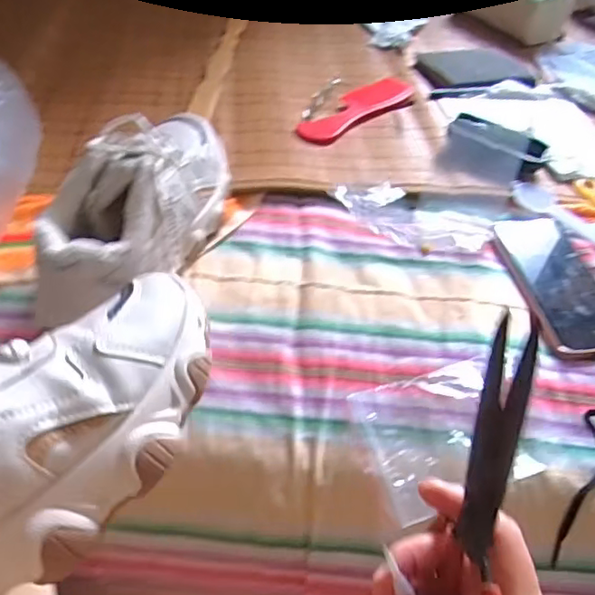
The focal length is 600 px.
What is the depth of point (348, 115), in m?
0.755
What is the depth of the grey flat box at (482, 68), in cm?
84.4
